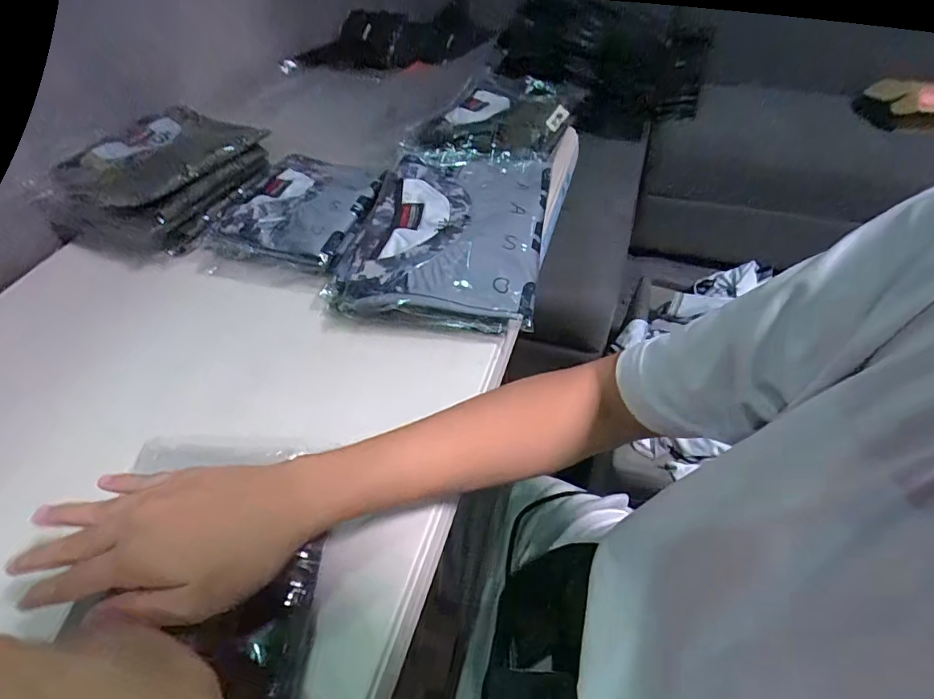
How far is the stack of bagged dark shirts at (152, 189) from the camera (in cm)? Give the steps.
Edges: (63, 239), (266, 130)
Physical span: about 29.6 cm
Span in pixels = sqrt((266 - 63)^2 + (239 - 130)^2) = 230 px
Focal length: about 480 px
Depth = focal length * physical span / span in pixels = 480 * 29.6 / 230 = 61.8 cm
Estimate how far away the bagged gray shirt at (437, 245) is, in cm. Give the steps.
Edges: (335, 267), (540, 267)
Physical span: about 23.8 cm
Span in pixels = 540 - 335 = 205 px
Depth = focal length * physical span / span in pixels = 480 * 23.8 / 205 = 55.7 cm
